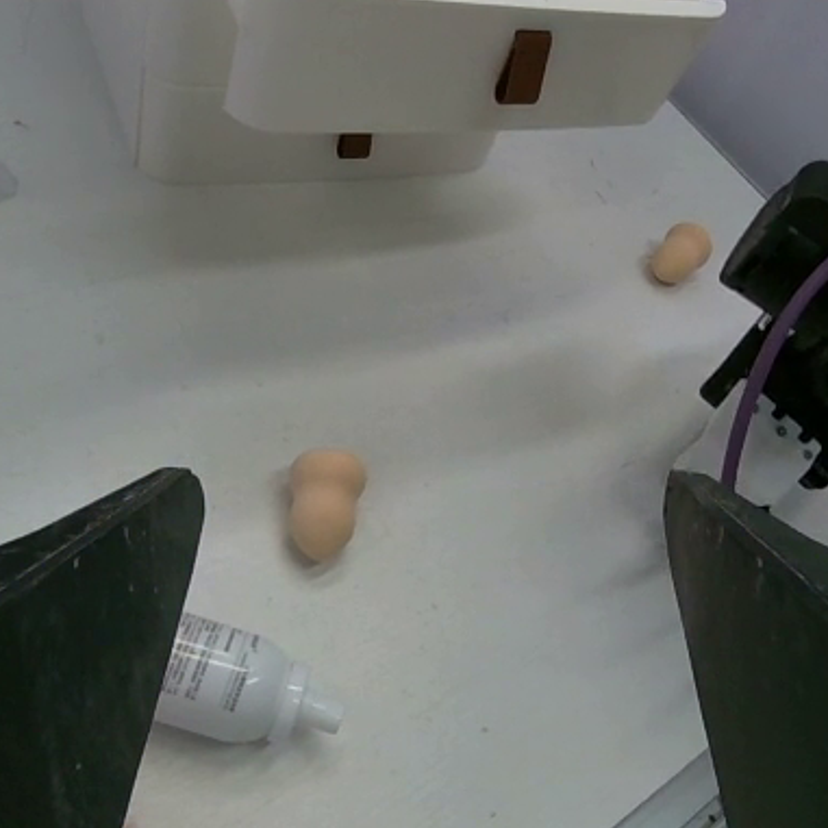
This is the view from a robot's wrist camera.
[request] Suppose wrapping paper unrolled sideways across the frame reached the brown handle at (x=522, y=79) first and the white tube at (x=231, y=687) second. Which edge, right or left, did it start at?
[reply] right
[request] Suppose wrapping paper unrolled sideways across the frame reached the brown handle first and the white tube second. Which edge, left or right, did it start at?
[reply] right
